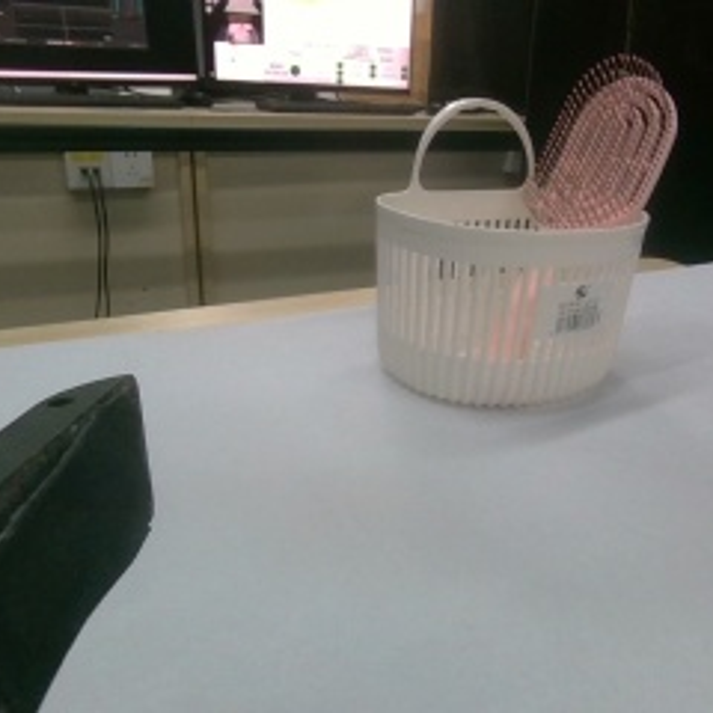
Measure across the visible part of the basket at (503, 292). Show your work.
Physical size ≈ 13.9 cm
Edges: (380, 228), (628, 290)
Size in pixels = √((628 - 380)² + (290 - 228)²) = 256 px
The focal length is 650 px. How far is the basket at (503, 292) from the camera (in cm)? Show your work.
Depth = focal length · physical size / size in pixels = 650 · 13.9 / 256 = 35.3 cm
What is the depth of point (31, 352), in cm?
38.6
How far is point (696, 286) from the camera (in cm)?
57.9
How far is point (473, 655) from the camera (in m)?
0.20
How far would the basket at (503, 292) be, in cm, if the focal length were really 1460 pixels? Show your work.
Depth = focal length · physical size / size in pixels = 1460 · 13.9 / 256 = 79.3 cm
